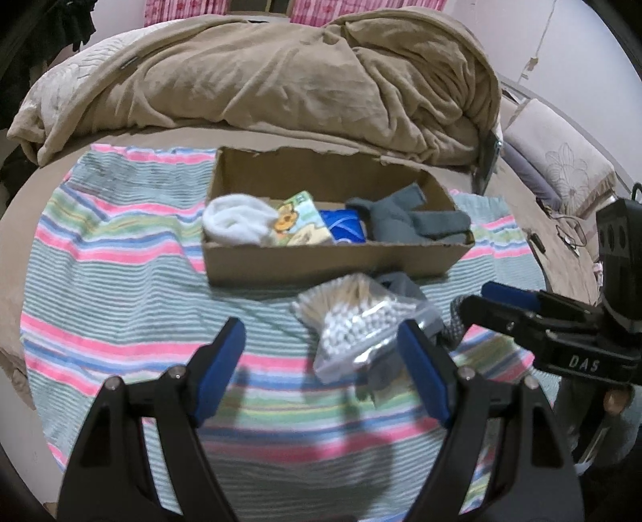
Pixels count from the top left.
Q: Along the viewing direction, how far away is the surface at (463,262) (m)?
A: Approximately 0.283 m.
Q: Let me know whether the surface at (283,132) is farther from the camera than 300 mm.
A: yep
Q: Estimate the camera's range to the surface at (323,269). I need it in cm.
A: Estimated at 19.8 cm.
